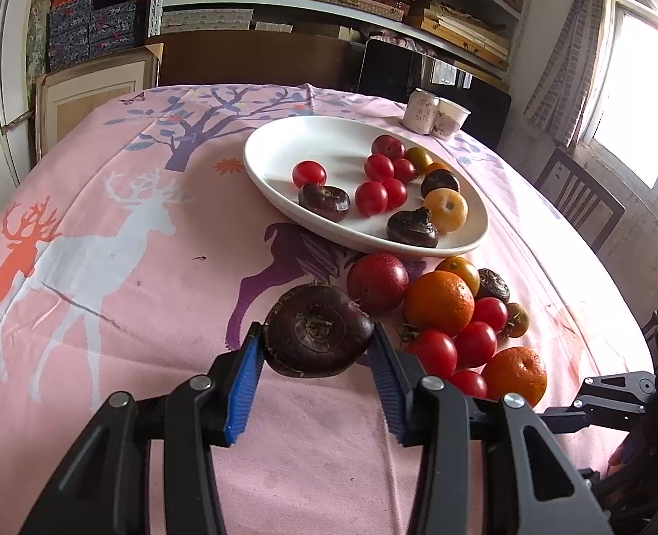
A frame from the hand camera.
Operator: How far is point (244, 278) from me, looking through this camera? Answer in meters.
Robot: Close to 0.180 m.
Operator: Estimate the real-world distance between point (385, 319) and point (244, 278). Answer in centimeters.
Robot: Estimated: 9.6 cm.
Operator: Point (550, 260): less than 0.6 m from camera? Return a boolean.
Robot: true
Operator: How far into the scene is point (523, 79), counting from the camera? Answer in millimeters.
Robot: I'd say 1099 mm.
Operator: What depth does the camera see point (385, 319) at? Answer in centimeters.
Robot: 18.0 cm, roughly.
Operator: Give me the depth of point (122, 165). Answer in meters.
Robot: The depth is 0.233 m.
